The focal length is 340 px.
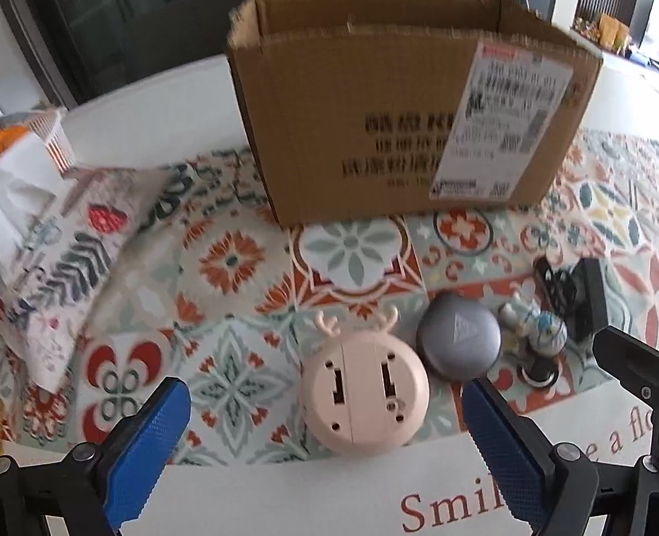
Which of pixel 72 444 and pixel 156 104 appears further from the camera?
pixel 156 104

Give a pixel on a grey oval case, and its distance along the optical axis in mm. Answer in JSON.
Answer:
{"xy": [458, 344], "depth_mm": 187}

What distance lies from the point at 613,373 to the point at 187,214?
0.328m

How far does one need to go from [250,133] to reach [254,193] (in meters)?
0.112

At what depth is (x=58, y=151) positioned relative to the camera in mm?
323

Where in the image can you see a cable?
(581, 297)

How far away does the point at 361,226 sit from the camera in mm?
271

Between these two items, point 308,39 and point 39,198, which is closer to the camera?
point 308,39

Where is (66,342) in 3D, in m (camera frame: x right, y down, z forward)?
(-0.204, 0.055, 0.205)

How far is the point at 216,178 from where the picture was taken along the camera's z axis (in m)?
0.317

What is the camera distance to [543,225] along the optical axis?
10.27 inches

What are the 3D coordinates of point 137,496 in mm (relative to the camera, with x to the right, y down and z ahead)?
(-50, 59, 65)

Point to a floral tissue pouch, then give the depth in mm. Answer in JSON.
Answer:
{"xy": [62, 252], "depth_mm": 213}

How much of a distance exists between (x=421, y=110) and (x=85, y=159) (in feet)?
1.478

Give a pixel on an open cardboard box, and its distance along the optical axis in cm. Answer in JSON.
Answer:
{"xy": [414, 107], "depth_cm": 18.1}

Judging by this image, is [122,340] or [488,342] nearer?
[488,342]

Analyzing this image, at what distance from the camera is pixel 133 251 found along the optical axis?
0.278 meters

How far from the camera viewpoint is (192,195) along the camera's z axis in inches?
12.09

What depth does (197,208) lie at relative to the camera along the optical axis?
0.298 metres

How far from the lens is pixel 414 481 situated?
172 mm

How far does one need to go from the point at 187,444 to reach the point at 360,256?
0.182 meters
